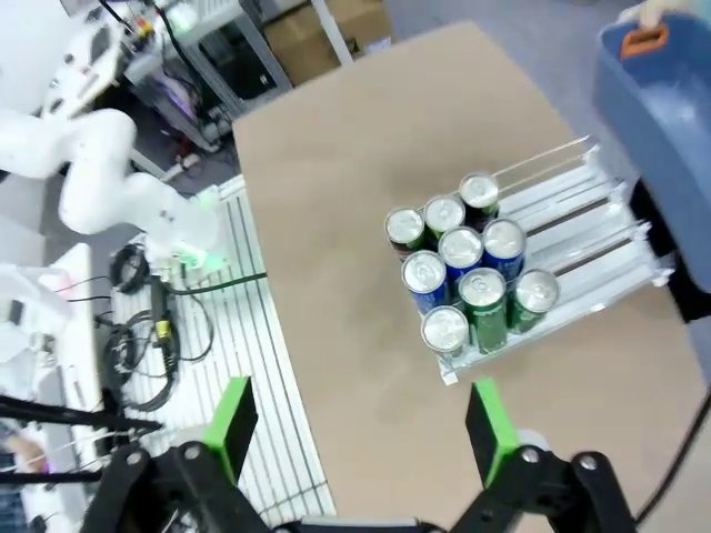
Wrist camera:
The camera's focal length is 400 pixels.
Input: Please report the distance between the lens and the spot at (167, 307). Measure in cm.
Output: 88.1 centimetres, roughly.
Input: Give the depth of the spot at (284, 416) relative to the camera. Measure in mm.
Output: Depth: 743 millimetres.
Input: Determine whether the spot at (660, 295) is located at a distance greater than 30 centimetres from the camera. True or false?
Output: True
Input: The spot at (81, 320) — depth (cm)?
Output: Depth: 94.1 centimetres.
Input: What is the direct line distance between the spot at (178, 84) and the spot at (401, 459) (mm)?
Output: Close to 2185 millimetres.
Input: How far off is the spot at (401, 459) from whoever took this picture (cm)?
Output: Looks like 53.2 centimetres.
